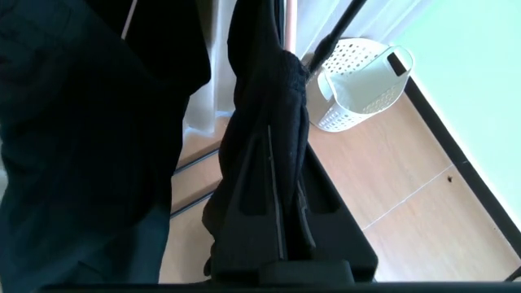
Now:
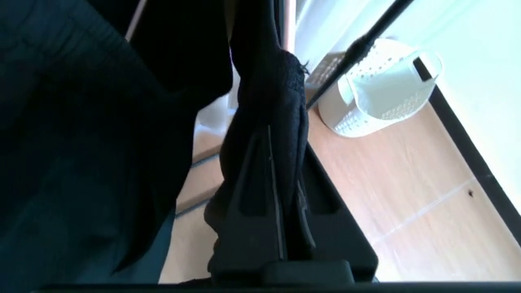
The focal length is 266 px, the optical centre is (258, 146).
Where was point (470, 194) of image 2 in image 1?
[450, 179]
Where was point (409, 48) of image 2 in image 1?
[382, 46]
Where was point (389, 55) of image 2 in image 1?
[365, 53]
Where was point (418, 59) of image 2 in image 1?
[391, 55]
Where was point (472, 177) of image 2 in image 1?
[450, 163]
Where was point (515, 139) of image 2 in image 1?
[485, 125]
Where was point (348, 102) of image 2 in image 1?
[328, 99]
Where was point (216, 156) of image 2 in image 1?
[208, 157]
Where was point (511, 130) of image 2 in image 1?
[480, 117]
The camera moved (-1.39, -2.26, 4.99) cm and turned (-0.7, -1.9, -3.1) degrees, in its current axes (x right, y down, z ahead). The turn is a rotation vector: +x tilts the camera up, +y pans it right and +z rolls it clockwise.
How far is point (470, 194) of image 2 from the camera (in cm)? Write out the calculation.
Match in image 1: (450, 179)
Lens distortion: small
With the camera's turn undone = (450, 179) rotated by (0.7, 1.9, 3.1) degrees = (461, 187)
Shift in x = 461 - 470 = -9 px, too small to triangulate
Depth ≈ 136.9 cm
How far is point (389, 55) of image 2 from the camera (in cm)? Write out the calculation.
Match in image 1: (365, 53)
Lens distortion: small
With the camera's turn undone = (365, 53) rotated by (0.7, 1.9, 3.1) degrees = (381, 54)
Shift in x = 381 - 389 = -8 px, too small to triangulate
Depth ≈ 121.4 cm
